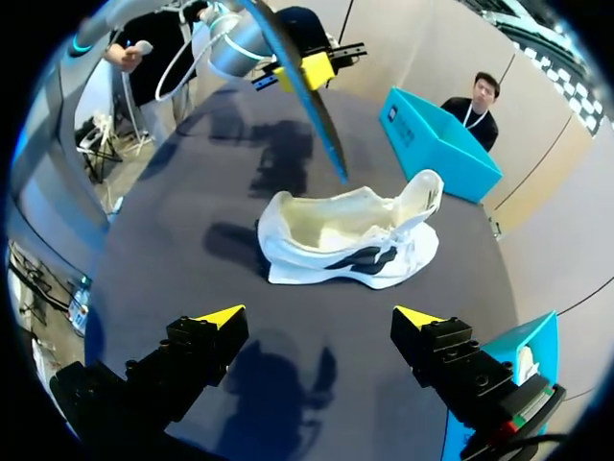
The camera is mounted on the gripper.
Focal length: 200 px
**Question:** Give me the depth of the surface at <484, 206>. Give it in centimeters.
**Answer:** Somewhere near 177.4 cm.

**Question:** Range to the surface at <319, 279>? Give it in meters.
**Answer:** It's 0.275 m away.

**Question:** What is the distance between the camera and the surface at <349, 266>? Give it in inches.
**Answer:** Maybe 10.0 in.

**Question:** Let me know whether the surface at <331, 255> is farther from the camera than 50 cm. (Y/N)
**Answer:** N

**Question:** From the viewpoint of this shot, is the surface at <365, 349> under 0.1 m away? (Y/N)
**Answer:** N

